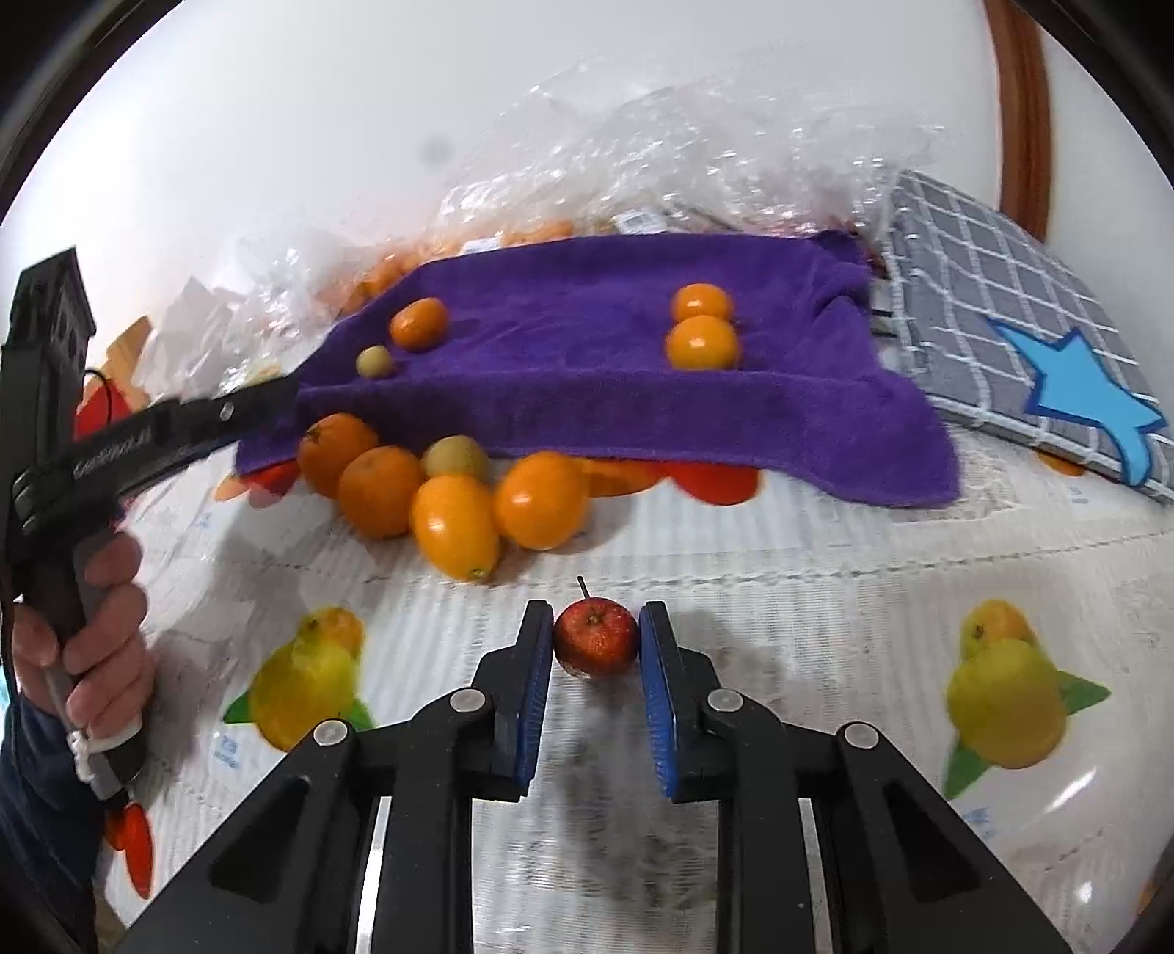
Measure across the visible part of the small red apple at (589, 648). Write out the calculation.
True size ≈ 2.0 cm
Edges: (576, 674), (615, 603)
Apparent size = √((615 - 576)² + (674 - 603)²) = 81 px
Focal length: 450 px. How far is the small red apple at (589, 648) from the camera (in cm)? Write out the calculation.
Distance = focal length · true size / apparent size = 450 · 2.0 / 81 = 11.1 cm
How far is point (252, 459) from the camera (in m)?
0.23
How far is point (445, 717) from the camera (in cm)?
6.7
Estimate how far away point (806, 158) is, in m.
0.25
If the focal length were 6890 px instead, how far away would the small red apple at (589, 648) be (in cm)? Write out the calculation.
Distance = focal length · true size / apparent size = 6890 · 2.0 / 81 = 170.1 cm
